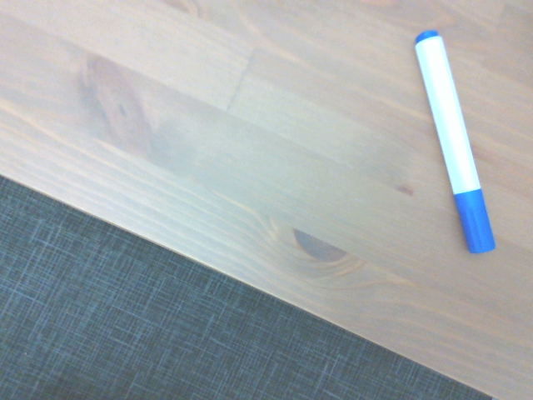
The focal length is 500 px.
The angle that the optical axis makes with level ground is 84°.
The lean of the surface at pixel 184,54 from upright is 90°.
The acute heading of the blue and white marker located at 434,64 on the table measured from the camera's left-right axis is 77°.
